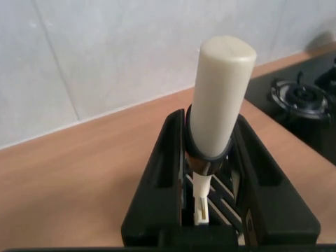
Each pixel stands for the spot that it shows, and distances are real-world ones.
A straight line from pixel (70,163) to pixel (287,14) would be 0.867 meters long.
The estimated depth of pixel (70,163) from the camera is 0.555 meters.
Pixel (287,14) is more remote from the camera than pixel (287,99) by 0.126 meters.
